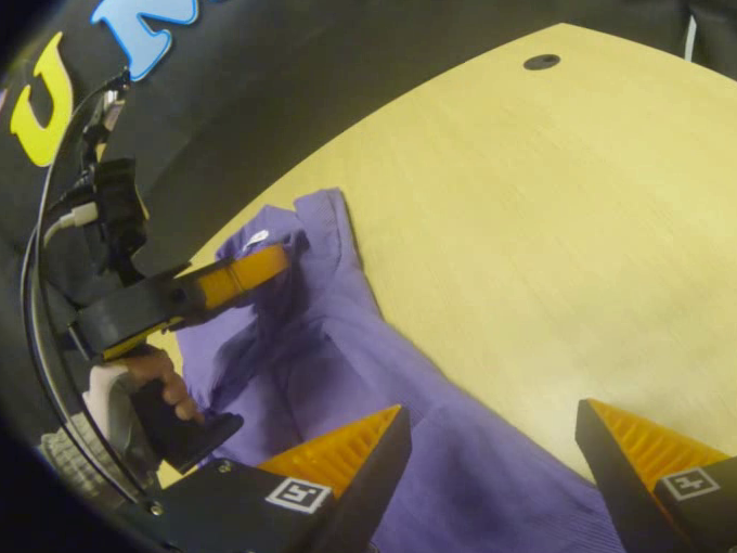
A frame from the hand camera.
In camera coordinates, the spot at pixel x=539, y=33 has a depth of 41.7 cm.
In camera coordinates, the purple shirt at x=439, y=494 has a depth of 18.2 cm.
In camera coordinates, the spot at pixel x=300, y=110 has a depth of 53.0 cm.
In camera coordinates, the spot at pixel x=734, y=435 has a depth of 9.0 cm.
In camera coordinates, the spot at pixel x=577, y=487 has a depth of 13.7 cm.
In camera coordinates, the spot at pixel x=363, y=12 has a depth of 39.5 cm.
